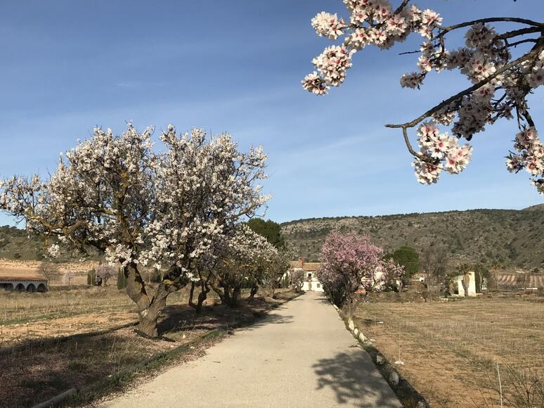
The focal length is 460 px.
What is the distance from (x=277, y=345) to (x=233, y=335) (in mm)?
3368

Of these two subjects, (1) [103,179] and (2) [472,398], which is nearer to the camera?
(2) [472,398]

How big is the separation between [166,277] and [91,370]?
243 inches

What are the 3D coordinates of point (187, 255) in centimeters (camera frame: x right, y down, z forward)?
(-286, 175, 1536)

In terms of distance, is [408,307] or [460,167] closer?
[460,167]

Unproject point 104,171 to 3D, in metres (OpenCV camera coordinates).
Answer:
(-5.39, -1.05, 14.64)

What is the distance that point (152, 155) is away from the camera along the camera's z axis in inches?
620

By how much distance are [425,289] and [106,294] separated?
42.9 meters

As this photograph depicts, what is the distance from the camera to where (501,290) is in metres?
68.5

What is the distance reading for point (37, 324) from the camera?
1993cm

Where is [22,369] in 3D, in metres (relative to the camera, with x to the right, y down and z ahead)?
(-5.09, 3.38, 9.26)

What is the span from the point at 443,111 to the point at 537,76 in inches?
35.8

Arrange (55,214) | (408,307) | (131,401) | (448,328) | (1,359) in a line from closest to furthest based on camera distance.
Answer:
1. (131,401)
2. (1,359)
3. (55,214)
4. (448,328)
5. (408,307)

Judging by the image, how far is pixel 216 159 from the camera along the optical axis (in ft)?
57.2

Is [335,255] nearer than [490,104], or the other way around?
[490,104]

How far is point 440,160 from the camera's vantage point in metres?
4.01

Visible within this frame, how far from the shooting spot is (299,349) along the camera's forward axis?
47.7ft

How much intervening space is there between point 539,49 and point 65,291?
186 feet

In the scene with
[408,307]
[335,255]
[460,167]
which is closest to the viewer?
[460,167]

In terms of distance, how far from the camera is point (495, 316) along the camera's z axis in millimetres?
32382

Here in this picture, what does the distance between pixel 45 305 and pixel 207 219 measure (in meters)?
22.0

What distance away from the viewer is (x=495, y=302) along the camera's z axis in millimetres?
50723

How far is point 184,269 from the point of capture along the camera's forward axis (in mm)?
14555
